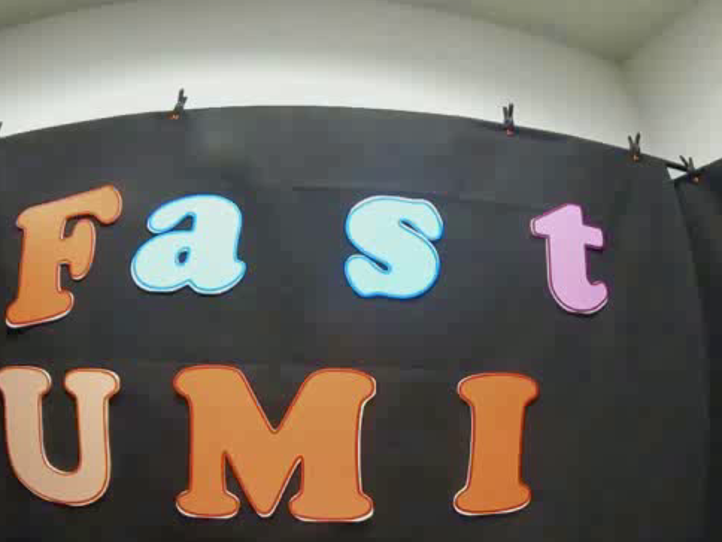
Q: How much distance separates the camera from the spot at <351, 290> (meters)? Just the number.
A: 0.878
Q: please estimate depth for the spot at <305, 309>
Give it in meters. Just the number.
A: 0.856
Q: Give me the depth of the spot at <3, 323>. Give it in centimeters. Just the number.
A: 80.3
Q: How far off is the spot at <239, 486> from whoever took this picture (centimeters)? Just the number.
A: 72.9
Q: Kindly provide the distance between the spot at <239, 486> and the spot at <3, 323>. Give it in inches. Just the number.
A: 24.5
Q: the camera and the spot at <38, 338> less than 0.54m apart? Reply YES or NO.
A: NO
